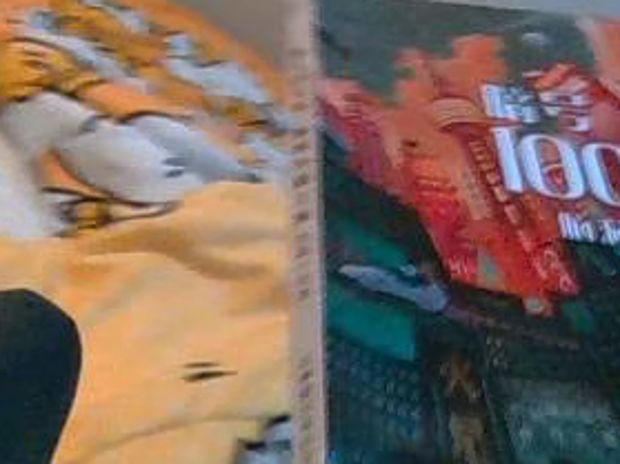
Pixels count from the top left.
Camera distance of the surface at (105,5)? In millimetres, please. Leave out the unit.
1203
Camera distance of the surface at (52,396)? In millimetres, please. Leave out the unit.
94
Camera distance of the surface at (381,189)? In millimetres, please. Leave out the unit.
220
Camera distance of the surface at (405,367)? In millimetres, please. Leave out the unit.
189
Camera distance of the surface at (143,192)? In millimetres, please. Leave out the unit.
657
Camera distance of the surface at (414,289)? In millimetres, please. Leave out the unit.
203
